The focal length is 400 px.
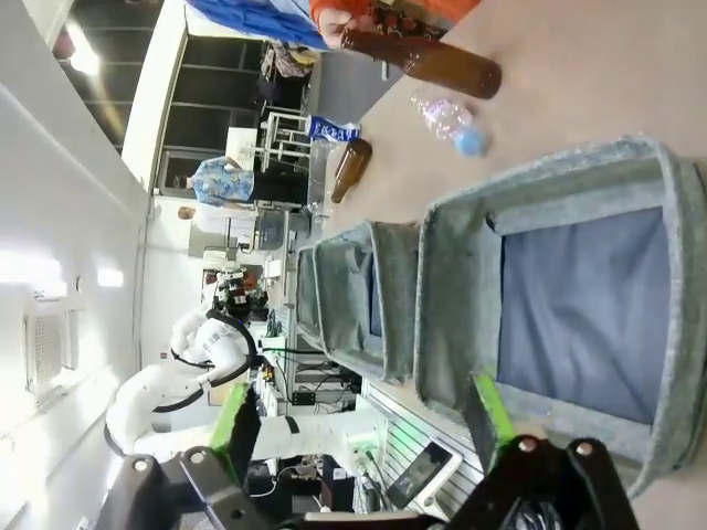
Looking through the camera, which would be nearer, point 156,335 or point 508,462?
point 508,462

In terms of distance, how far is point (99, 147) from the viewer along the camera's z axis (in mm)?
3420

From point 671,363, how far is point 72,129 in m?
3.991

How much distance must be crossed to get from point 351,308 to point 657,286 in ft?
1.982

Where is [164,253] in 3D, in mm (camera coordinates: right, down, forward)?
(-2624, -275, 5083)

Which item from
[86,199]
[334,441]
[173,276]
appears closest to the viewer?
[334,441]

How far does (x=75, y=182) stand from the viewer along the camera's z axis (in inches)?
121.76

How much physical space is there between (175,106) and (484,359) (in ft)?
17.851

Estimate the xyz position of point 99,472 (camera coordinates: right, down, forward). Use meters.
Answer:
(-2.859, 2.242, 3.439)

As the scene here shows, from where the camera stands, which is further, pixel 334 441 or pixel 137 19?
pixel 137 19

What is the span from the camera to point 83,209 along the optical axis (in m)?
3.322

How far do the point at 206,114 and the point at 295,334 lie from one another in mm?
3800

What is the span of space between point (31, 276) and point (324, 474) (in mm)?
2728

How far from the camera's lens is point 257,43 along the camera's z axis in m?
4.750

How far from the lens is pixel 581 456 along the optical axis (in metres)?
0.086

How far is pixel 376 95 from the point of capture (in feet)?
9.416

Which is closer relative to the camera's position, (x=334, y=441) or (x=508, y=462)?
(x=508, y=462)

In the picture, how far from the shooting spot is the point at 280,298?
2559 mm

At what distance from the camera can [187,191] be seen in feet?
16.143

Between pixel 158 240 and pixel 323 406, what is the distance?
3.830 metres

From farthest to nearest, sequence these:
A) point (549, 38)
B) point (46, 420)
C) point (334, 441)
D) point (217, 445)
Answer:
point (46, 420)
point (334, 441)
point (549, 38)
point (217, 445)

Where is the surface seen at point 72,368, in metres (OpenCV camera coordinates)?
(-2.801, 0.946, 3.189)

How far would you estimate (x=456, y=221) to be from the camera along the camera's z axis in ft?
1.394
